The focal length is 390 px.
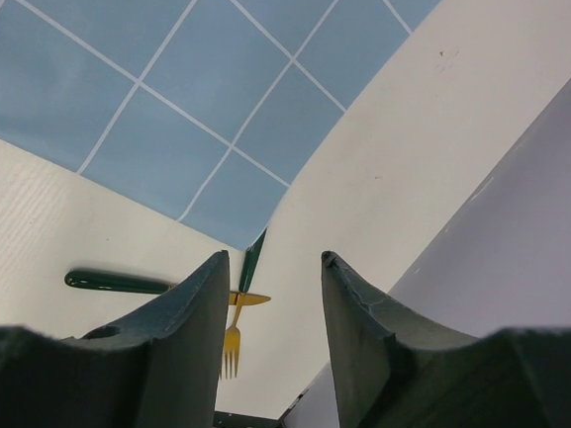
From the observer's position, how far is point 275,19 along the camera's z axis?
0.278m

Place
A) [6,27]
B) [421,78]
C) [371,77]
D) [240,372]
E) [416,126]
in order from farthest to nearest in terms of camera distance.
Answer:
[240,372] > [416,126] > [421,78] > [371,77] > [6,27]

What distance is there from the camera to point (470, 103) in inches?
15.78

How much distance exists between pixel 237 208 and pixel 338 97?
12.9cm

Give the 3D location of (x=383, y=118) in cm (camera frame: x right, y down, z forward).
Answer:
(9.1, -9.0, 36.1)

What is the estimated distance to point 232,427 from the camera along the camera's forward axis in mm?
504

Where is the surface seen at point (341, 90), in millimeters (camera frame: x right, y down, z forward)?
(48, -105, 328)

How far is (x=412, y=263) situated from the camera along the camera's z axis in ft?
1.605

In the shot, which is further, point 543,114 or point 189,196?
point 543,114

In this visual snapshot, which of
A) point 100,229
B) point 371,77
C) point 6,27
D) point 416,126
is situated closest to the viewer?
point 6,27

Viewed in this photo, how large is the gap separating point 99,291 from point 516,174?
0.505 meters

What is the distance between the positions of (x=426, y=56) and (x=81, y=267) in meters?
0.346

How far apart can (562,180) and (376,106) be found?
0.957ft

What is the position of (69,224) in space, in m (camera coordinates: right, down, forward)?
(-0.160, 0.008, 0.282)

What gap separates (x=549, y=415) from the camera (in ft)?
0.099

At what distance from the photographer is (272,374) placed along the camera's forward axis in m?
0.475

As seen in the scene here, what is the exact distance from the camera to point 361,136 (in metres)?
0.360

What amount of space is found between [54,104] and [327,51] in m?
0.200

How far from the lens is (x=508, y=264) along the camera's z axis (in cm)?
47.8

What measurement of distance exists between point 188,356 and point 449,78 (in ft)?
1.245

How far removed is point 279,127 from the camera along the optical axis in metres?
0.319

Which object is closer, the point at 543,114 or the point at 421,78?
the point at 421,78

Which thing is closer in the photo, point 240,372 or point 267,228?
point 267,228
